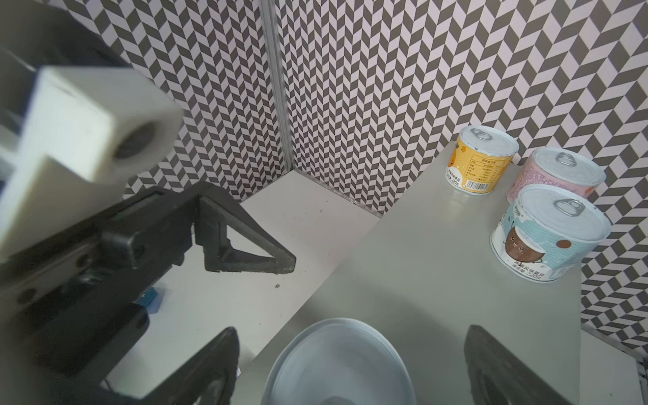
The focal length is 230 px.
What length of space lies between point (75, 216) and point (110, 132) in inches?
2.76

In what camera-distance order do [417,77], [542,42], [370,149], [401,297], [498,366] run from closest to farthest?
[498,366]
[401,297]
[542,42]
[417,77]
[370,149]

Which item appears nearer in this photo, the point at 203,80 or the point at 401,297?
the point at 401,297

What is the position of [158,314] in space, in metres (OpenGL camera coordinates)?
(-0.442, -0.231, -0.539)

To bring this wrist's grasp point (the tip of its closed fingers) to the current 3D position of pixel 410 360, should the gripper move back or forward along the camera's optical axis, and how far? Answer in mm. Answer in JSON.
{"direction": "forward", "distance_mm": 83}

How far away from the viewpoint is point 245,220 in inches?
6.28

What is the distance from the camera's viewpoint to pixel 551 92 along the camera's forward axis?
38.5cm

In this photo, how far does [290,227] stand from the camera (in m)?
0.729

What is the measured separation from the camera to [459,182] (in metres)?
0.310

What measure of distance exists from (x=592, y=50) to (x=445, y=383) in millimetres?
485

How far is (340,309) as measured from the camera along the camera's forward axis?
20.3cm

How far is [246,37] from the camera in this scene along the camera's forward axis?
630 mm

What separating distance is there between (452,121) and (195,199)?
51.6 centimetres

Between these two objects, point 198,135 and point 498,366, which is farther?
point 198,135

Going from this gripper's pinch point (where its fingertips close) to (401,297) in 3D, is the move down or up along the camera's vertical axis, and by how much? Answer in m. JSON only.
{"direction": "down", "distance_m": 0.025}

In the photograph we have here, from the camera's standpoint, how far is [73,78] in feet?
0.224

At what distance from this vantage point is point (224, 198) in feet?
0.538

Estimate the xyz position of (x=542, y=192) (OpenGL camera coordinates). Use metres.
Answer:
(0.197, 0.018, -0.223)

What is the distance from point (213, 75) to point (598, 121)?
0.822 meters

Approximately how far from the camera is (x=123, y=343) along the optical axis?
0.129 metres

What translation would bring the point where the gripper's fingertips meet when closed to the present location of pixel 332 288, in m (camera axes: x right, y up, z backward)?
(-0.008, -0.019, -0.122)

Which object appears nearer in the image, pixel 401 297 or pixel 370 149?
pixel 401 297

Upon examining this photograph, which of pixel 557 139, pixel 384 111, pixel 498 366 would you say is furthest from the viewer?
pixel 384 111

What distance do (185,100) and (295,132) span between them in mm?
351

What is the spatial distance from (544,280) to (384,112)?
18.91 inches

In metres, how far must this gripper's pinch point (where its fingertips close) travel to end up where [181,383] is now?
0.055

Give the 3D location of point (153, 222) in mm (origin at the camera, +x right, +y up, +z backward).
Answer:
(-108, -6, -128)
